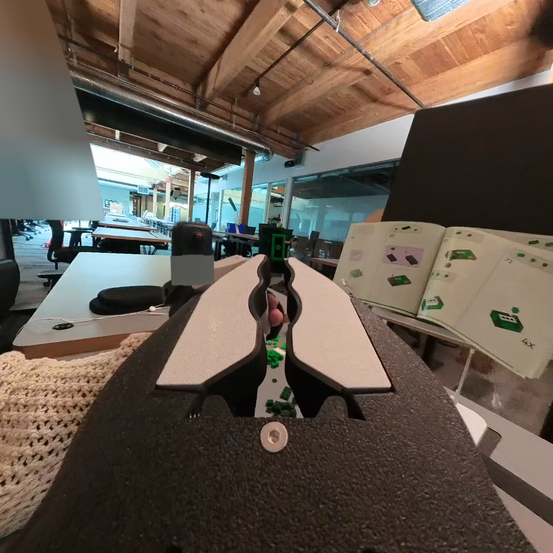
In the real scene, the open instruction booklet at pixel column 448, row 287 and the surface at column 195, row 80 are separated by 5.514 metres, point to point.
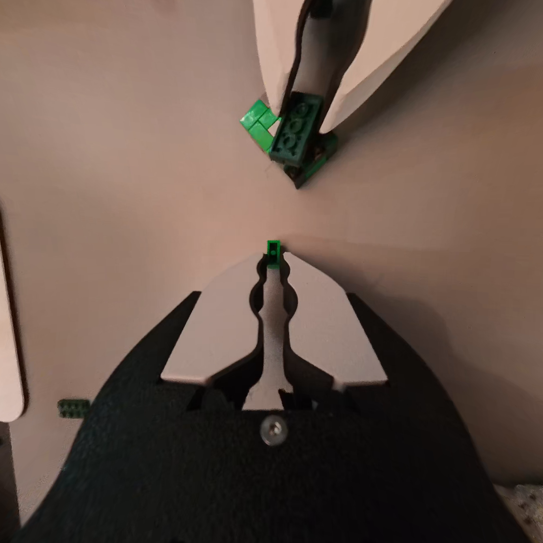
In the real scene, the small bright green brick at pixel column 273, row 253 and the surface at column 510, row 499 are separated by 0.200 metres, point to point.
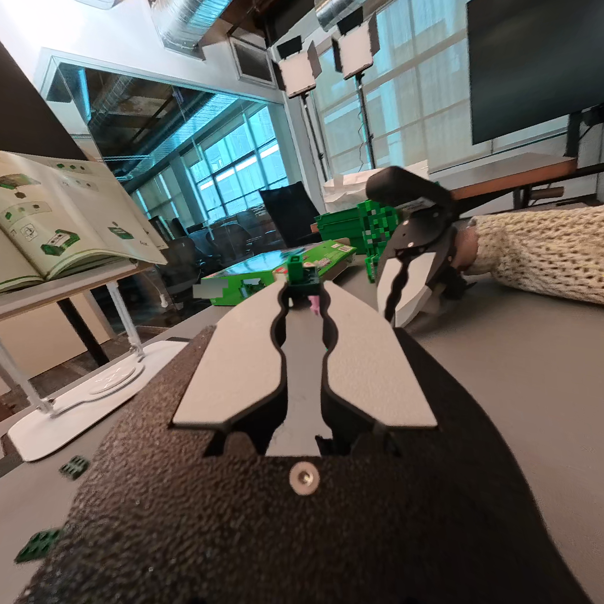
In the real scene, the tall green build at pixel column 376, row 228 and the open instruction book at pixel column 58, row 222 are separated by 0.448 metres, point to point.
